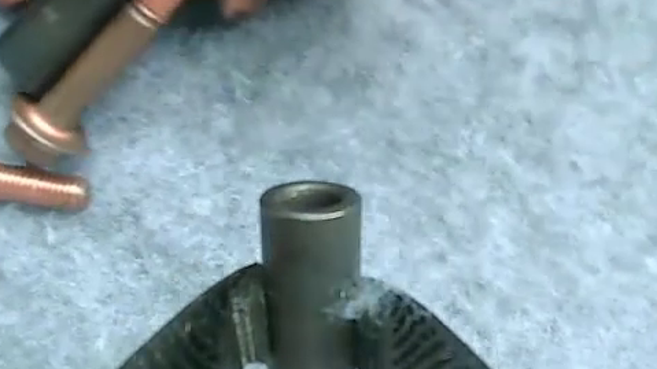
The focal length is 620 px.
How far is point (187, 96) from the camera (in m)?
0.163
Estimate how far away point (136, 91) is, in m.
0.162
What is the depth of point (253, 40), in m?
0.162
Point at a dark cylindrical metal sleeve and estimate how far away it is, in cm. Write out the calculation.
Location: (310, 220)
Endpoints: (265, 284), (355, 284)
Span in the image = 355 - 265 = 90 px
True span ≈ 1.6 cm
Distance from the camera = focal length * true span / span in the image = 620 * 1.6 / 90 = 11.0 cm
